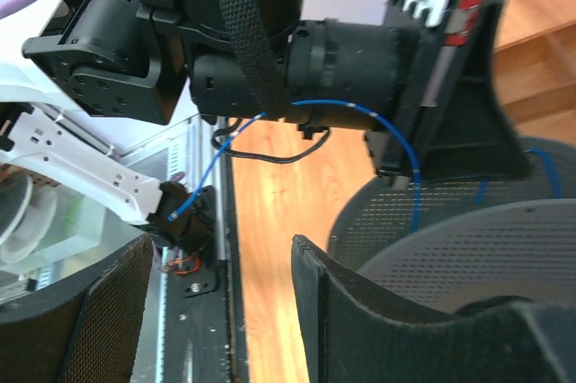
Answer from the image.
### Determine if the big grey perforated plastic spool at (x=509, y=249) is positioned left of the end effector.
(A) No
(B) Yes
A

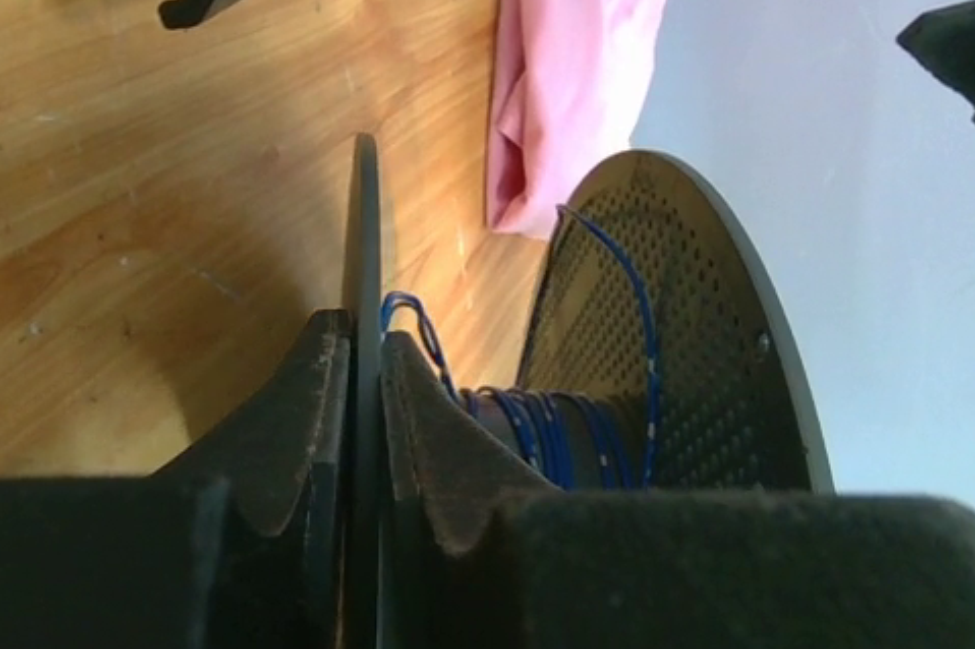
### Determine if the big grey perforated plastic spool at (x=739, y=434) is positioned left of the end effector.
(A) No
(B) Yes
A

